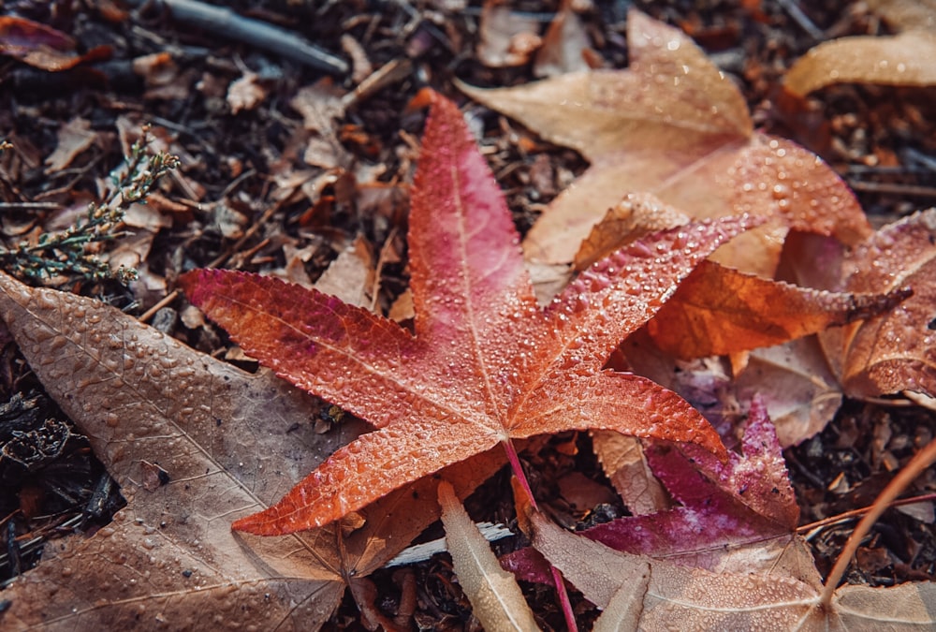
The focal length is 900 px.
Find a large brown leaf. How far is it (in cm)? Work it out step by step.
Position in the image: (674, 152)
Edge pixels: (463, 87), (862, 213)
Span in pixels = √((862 - 463)² + (213 - 87)²) = 418 px
Real span ≈ 10.0 cm
Depth = focal length × real span / span in pixels = 900 × 10.0 / 418 = 21.5 cm
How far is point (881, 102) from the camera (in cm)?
26.0
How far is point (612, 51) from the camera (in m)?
0.255
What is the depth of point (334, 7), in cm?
23.8
